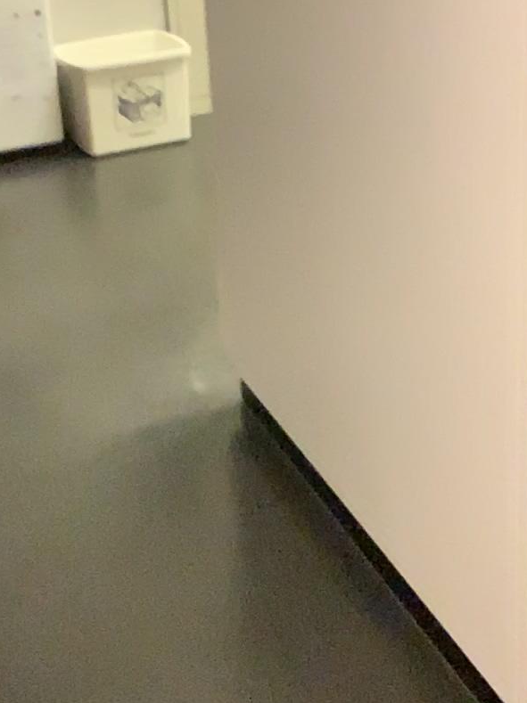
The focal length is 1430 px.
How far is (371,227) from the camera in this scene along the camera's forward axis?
6.97 feet

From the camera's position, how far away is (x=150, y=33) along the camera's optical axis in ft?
15.5

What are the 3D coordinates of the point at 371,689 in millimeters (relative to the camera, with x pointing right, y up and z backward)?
(160, -500, -2202)

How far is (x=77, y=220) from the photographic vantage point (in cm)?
409

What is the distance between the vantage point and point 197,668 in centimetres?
226

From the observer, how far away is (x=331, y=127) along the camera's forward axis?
2189mm

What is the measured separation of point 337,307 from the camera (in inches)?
91.4

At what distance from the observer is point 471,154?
1.77 metres

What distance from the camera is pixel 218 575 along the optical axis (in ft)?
8.16

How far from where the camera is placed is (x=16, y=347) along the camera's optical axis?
334 centimetres
